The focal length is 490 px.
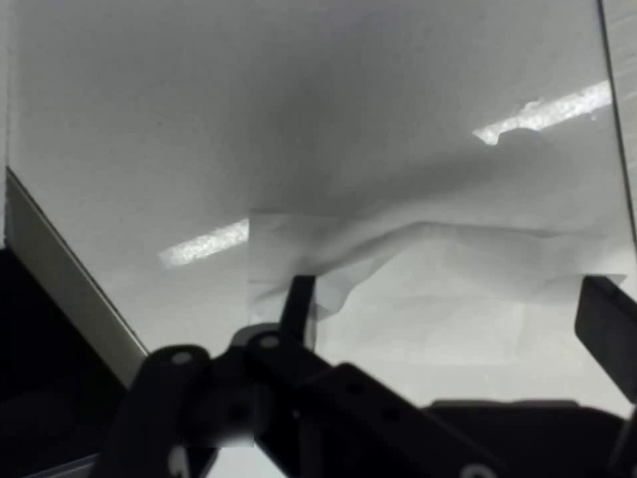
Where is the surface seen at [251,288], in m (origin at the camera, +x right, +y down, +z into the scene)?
(-0.024, 0.018, 0.179)

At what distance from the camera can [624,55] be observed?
0.135m

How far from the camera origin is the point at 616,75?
0.137m

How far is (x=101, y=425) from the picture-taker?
22.5 centimetres

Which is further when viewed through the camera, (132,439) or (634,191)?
(634,191)

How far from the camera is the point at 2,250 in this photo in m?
0.174

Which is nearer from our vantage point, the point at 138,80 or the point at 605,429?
the point at 605,429

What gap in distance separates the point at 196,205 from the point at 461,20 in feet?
0.328

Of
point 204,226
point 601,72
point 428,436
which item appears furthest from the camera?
point 204,226

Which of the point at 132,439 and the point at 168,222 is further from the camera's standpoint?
the point at 168,222

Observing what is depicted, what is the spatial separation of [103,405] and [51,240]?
9.3cm

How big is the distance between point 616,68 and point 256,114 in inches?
4.22

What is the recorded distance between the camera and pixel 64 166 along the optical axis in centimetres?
16.2

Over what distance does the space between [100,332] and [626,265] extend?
19.4cm

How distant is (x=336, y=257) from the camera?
172 millimetres

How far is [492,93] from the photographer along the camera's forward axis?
0.468 ft

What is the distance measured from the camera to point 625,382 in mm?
127

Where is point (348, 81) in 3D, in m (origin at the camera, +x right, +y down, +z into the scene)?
(0.009, -0.047, 0.144)

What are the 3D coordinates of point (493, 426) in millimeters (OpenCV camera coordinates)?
(32, 35, 88)

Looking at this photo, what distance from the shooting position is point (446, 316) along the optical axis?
0.180 m

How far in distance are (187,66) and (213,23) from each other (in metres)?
0.015

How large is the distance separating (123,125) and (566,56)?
134 millimetres

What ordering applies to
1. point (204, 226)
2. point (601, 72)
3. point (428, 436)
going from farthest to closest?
point (204, 226)
point (601, 72)
point (428, 436)
